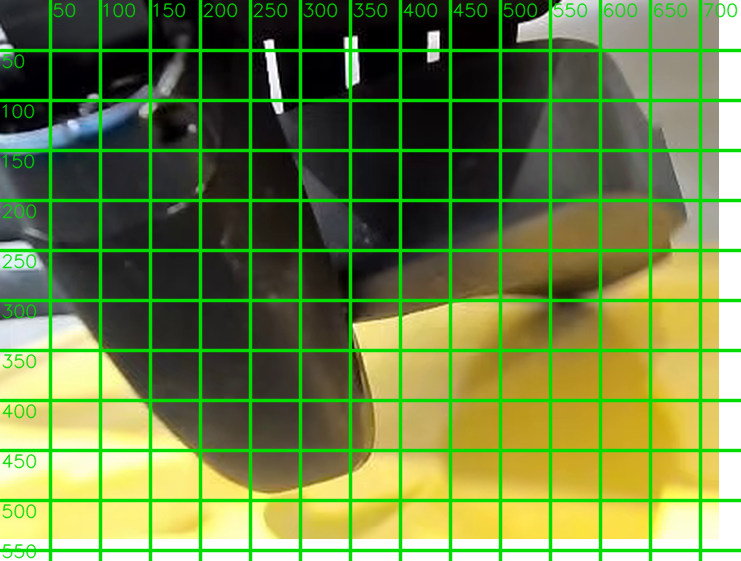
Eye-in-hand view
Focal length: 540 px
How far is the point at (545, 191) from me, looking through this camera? Roughly 0.099 m from the viewpoint.
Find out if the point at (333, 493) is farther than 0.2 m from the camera No.
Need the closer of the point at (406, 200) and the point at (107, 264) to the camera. The point at (107, 264), I think.
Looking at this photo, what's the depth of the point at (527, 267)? Approximately 0.114 m.
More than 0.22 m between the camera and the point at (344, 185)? No.
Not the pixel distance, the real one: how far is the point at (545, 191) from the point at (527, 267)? About 0.020 m apart.
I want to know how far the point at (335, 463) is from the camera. Depth: 0.091 m.
